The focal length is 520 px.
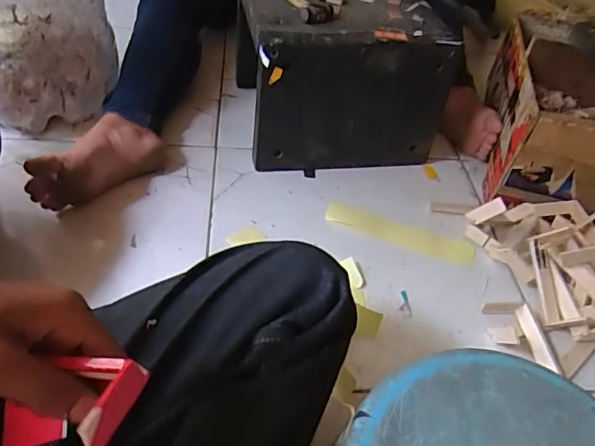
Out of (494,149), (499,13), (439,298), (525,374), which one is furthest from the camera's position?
(499,13)

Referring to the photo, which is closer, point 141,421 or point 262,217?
point 141,421

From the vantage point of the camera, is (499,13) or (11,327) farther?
(499,13)

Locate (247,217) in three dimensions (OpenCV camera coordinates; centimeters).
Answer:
(-6.7, -0.8, 69.1)

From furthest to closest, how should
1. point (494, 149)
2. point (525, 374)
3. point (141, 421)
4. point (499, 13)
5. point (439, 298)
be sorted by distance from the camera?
point (499, 13) > point (494, 149) > point (439, 298) > point (525, 374) > point (141, 421)

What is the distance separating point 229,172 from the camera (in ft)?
2.483

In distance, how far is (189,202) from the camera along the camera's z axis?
70.4cm

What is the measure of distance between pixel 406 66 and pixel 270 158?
230 mm

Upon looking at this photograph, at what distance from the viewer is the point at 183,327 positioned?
1.265 feet

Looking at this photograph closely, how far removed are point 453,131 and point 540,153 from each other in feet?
0.663

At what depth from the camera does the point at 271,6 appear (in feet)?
2.373

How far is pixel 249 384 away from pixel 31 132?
1.909ft

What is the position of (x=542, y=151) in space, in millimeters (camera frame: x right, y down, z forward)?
(316, -93, 670)

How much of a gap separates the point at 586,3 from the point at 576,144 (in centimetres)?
68.2

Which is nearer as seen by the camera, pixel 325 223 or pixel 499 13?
pixel 325 223

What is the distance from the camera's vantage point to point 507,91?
2.648ft

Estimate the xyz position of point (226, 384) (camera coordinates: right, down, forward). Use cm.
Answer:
(-5.1, 11.6, 37.8)

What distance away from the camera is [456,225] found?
731 mm

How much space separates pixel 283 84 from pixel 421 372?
425 millimetres

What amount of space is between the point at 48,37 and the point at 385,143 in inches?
19.53

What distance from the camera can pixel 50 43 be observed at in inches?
27.07

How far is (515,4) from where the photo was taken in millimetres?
1171

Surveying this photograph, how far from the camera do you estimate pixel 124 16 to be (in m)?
1.341
